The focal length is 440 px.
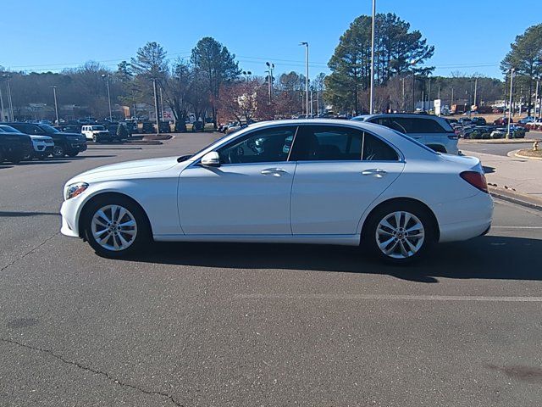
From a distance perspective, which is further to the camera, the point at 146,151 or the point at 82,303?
the point at 146,151

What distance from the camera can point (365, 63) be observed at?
224ft

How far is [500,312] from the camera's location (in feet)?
13.2

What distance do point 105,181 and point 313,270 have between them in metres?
2.70

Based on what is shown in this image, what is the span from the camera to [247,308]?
410 cm

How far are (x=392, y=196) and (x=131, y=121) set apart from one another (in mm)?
79361

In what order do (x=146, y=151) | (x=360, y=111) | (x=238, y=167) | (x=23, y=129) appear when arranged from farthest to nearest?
1. (x=360, y=111)
2. (x=146, y=151)
3. (x=23, y=129)
4. (x=238, y=167)

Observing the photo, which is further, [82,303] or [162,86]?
[162,86]

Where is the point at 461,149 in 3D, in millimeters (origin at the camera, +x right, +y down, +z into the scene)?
(11929, -3359, 27719)

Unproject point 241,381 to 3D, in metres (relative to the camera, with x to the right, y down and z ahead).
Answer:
(-0.20, 1.19, 2.97)

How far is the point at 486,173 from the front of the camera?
14016mm

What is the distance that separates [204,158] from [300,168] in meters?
1.11

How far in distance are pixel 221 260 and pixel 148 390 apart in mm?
2626

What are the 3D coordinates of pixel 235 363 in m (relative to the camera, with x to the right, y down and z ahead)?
(-0.26, 1.15, 3.19)

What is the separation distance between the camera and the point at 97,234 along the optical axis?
5398mm

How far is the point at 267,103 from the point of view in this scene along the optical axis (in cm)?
4147

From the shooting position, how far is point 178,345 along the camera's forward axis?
3.43 meters

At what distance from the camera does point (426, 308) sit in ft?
13.4

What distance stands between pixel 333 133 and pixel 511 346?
2.88 metres

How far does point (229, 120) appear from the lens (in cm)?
5278

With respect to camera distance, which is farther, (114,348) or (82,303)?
(82,303)

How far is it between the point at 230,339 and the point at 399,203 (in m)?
2.57

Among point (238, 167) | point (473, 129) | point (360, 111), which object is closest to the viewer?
point (238, 167)
